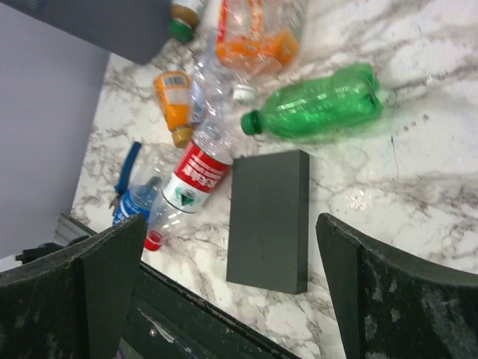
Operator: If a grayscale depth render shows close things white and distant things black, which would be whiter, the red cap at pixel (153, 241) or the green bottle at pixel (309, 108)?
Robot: The green bottle.
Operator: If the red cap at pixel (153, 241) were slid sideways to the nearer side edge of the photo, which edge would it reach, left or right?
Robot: Left.
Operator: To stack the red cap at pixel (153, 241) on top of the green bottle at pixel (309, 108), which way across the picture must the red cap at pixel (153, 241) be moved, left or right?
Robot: Right.
